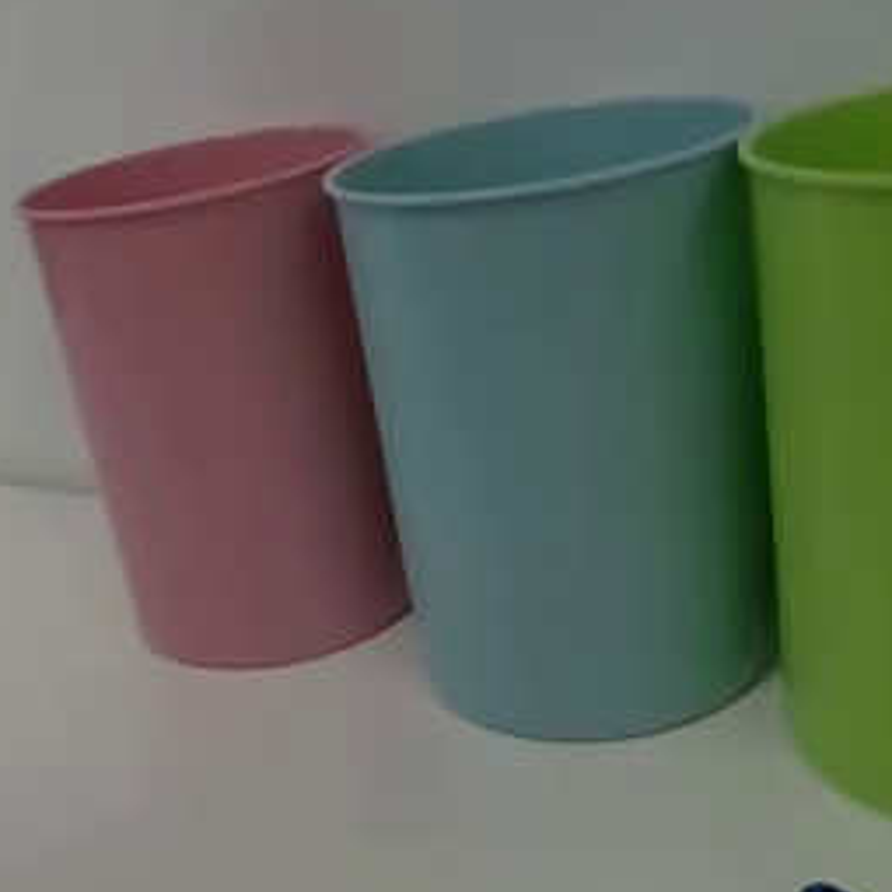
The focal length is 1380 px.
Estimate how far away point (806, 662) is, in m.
0.49
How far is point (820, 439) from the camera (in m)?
0.44
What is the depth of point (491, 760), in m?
0.55
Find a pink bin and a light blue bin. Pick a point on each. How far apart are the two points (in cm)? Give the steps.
Pink bin: pixel (211, 344), depth ≈ 58.0 cm
Light blue bin: pixel (568, 383), depth ≈ 48.1 cm
Gap in the image plane ≈ 13.2 cm
Depth gap = 58.0 - 48.1 = 9.9 cm
Straight-line distance = sqrt(gap in the image plane^2 + depth gap^2) = sqrt(13.2^2 + 9.9^2) = 16.5 cm
